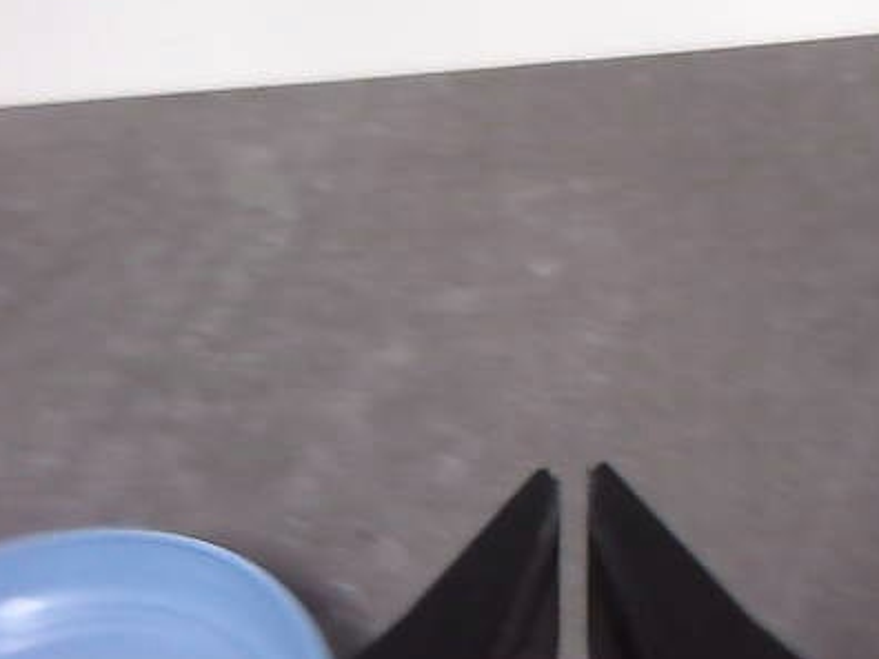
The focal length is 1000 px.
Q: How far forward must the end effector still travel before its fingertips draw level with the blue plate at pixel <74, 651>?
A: 6.3 inches
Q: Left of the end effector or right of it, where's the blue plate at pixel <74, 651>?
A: left
